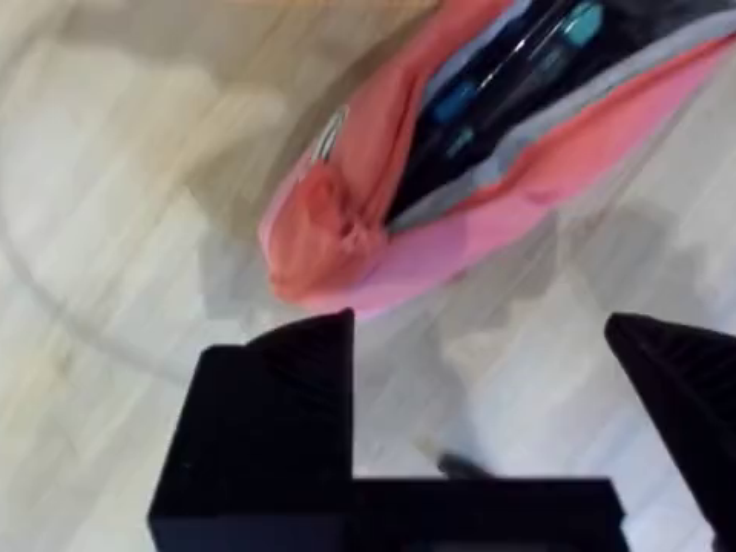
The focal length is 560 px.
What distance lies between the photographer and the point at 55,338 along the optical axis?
0.899 feet

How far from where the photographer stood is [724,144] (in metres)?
0.319

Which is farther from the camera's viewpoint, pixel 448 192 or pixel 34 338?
pixel 34 338

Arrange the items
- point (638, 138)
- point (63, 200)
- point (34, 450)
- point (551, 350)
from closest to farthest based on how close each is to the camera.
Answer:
point (638, 138) → point (63, 200) → point (34, 450) → point (551, 350)

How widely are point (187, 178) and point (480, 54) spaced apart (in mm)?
146

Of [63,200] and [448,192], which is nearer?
[448,192]

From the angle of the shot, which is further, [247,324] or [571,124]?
[247,324]

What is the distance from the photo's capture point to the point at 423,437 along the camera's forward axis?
32.7cm

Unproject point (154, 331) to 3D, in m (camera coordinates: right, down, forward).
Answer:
(-0.109, 0.029, 0.282)

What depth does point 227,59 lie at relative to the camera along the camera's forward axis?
0.855 feet

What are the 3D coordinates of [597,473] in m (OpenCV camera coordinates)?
(0.146, 0.125, 0.357)

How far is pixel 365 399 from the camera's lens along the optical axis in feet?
1.030

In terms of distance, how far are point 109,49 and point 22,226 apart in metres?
0.092

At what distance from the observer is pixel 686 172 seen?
1.045ft

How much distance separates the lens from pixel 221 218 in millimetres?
276

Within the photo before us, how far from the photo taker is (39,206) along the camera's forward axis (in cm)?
25.9

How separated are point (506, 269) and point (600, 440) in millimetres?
133

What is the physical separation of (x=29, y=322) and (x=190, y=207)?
0.318 feet

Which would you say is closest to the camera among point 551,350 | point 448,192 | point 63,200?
point 448,192

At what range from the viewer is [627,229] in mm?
320

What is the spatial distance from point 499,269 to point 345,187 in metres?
0.139

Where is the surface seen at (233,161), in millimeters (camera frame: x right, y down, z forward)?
(-65, -56, 271)

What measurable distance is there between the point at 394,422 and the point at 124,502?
0.154 meters
